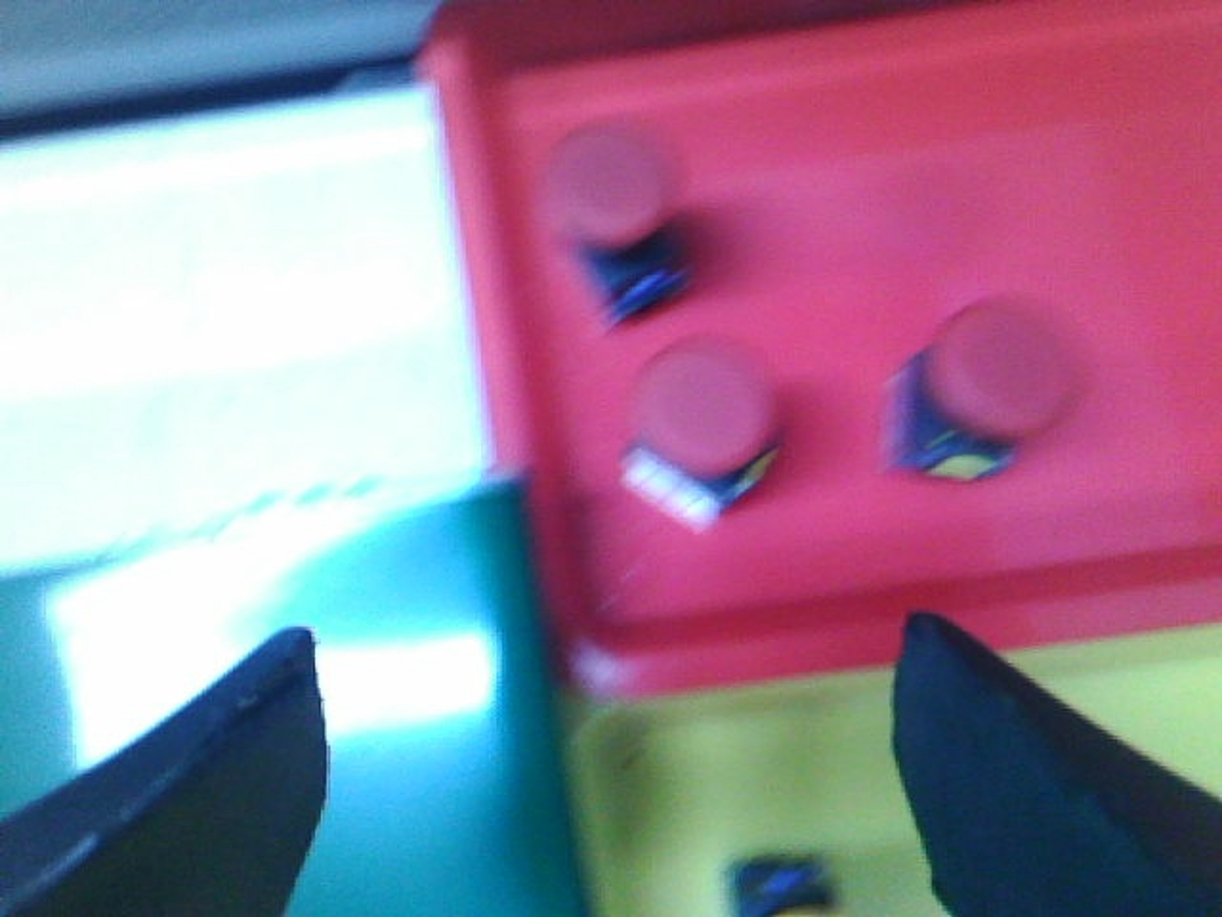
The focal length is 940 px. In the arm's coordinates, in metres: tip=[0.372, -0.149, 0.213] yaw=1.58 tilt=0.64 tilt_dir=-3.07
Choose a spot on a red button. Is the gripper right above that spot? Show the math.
Red button: at (1003, 377)
Going straight down, the gripper lands at: (655, 701)
Error right in the picture ≈ 0.094 m
Error up in the picture ≈ 0.078 m
Picture right, in the arm's axes = (cos(yaw), sin(yaw)) = (cos(1.58), sin(1.58)) = (-0.009, 1.000)
Picture up, in the arm's axes = (-sin(yaw), cos(yaw)) = (-1.000, -0.009)
Move = error right × picture right + error up × picture up = 0.094 × (-0.009, 1.000) + 0.078 × (-1.000, -0.009) = (-0.079, 0.093) m
Goal = tip + move = (0.372, -0.149) + (-0.079, 0.093) = (0.293, -0.056) m
Length of the move = √((-0.079)² + 0.093²) = 0.122 m
Lined up (within 0.02 m)? 0.122 ≥ 0.02, so no
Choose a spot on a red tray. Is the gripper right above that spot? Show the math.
Red tray: at (902, 167)
Going straight down, the gripper lands at: (655, 701)
Error right in the picture ≈ 0.095 m
Error up in the picture ≈ 0.182 m
Picture right, in the arm's axes = (cos(yaw), sin(yaw)) = (cos(1.58), sin(1.58)) = (-0.009, 1.000)
Picture up, in the arm's axes = (-sin(yaw), cos(yaw)) = (-1.000, -0.009)
Move = error right × picture right + error up × picture up = 0.095 × (-0.009, 1.000) + 0.182 × (-1.000, -0.009) = (-0.183, 0.093) m
Goal = tip + move = (0.372, -0.149) + (-0.183, 0.093) = (0.189, -0.056) m
Length of the move = √((-0.183)² + 0.093²) = 0.205 m
Lined up (within 0.02 m)? 0.205 ≥ 0.02, so no
